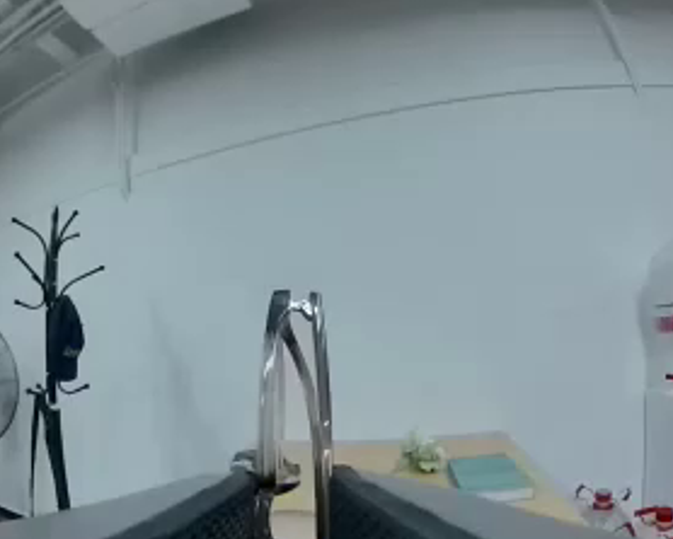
I want to know how far the spot at pixel x=98, y=334 is from the spot at pixel x=415, y=450. (in m) A rough figure will do. Answer in JSON.
=> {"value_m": 1.9}
Is the distance from the camera to the spot at pixel x=412, y=409 greater than the distance to the spot at pixel x=415, y=450? Answer in JSON.
=> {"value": true}
What is the distance between the camera and the spot at pixel x=88, y=78 (m)? A rough figure will do. Answer in JSON.
=> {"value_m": 2.4}
Let me know the depth of the spot at pixel x=596, y=361. (in m) A rough figure will do. Answer in JSON.
=> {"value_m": 1.5}
depth from camera for the spot at pixel x=197, y=339
(in m) A rough figure will do. Answer in JSON.
=> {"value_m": 1.8}
How far from the camera would you say the spot at pixel x=330, y=30 is (m)? A rough figure will do. Answer in JSON.
=> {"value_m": 2.0}
